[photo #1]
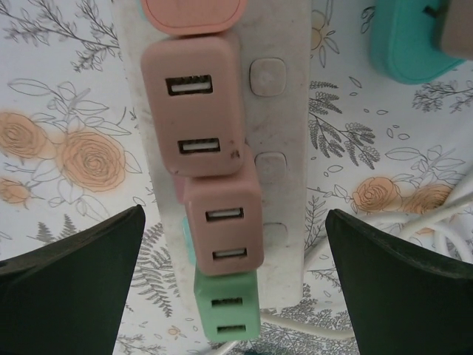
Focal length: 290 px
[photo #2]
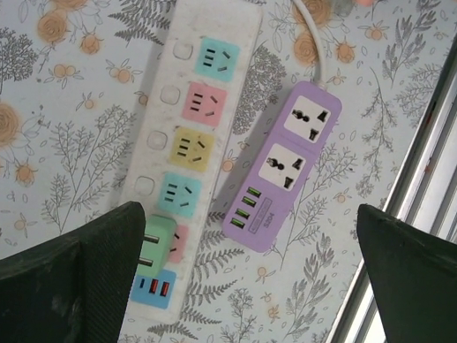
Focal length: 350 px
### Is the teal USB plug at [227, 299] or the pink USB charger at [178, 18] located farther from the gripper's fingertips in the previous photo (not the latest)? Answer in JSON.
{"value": "pink USB charger"}

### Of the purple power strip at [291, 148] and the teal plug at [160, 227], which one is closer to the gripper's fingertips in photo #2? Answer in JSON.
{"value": "teal plug"}

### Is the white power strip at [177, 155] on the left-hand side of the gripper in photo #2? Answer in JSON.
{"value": true}

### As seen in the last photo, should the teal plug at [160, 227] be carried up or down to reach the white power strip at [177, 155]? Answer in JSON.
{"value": "up"}

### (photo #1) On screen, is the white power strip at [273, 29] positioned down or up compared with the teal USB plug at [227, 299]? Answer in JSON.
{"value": "up"}

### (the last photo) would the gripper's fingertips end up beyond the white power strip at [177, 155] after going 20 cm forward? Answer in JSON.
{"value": true}

